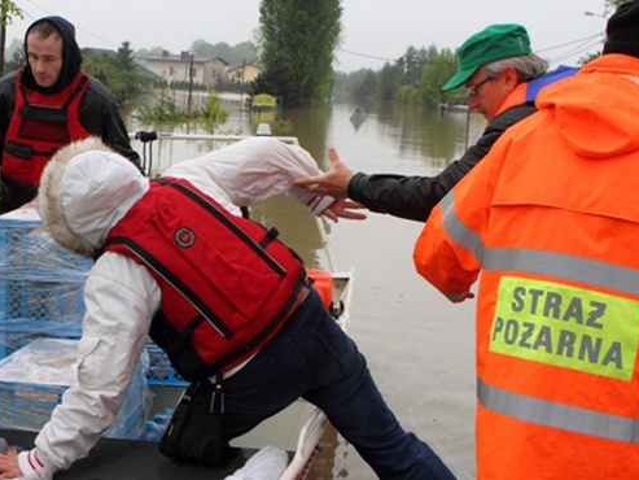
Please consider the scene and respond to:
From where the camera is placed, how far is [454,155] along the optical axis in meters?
24.0

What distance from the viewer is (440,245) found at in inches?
80.8

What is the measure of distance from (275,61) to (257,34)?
592cm

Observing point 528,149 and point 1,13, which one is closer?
point 528,149

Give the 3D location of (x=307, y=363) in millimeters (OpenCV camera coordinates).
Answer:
(-39, 414, 2820)

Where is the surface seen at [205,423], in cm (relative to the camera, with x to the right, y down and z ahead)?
(-38, 62, 283)

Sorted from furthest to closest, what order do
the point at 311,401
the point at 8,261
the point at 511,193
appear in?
the point at 8,261 → the point at 311,401 → the point at 511,193

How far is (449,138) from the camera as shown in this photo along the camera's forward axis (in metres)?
32.3

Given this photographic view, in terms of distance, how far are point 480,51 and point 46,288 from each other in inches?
83.7

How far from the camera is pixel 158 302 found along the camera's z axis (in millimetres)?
2618

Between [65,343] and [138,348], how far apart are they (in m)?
1.27

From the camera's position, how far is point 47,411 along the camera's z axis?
3412 mm

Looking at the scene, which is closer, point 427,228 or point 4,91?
point 427,228

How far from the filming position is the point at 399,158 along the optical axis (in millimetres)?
22465

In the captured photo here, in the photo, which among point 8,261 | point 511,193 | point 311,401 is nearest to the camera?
point 511,193

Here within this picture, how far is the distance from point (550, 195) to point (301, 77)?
201 ft

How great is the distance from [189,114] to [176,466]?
28.6 m

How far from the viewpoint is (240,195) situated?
3272mm

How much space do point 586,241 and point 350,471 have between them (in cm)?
315

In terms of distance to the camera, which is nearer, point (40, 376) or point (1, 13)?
point (40, 376)

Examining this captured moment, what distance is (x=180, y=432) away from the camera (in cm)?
287

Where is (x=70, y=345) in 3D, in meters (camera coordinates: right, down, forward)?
(-1.11, 0.47, 3.74)

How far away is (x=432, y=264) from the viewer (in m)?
2.10
